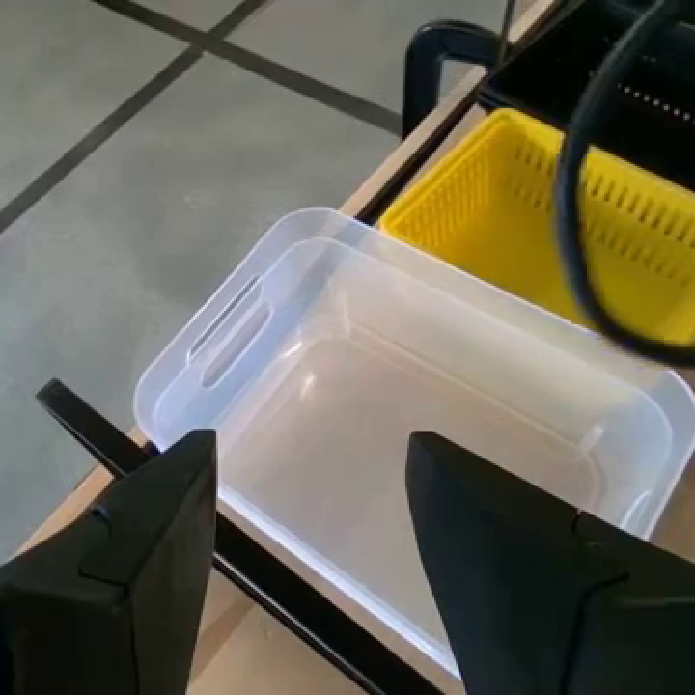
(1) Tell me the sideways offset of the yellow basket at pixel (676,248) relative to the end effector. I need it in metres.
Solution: 0.219 right
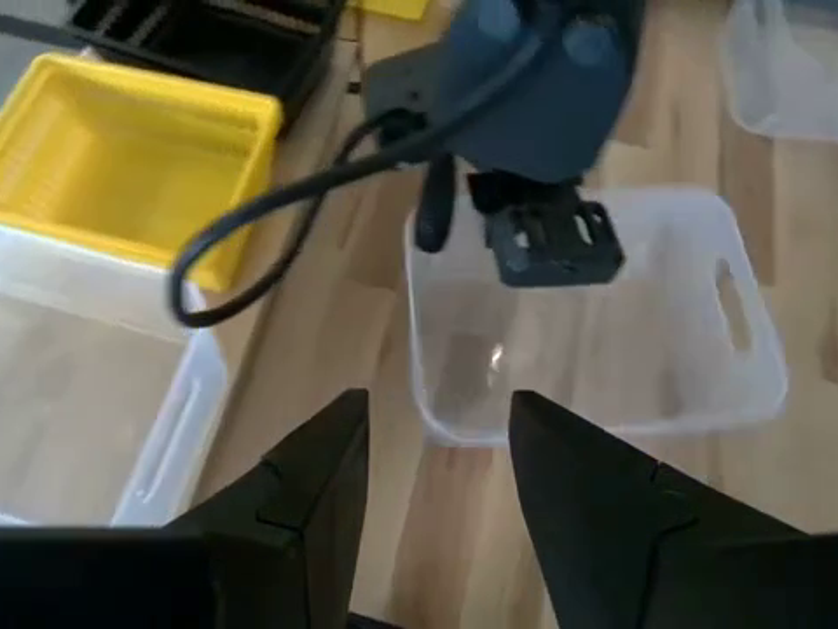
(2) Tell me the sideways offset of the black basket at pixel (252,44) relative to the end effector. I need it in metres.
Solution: 0.126 left
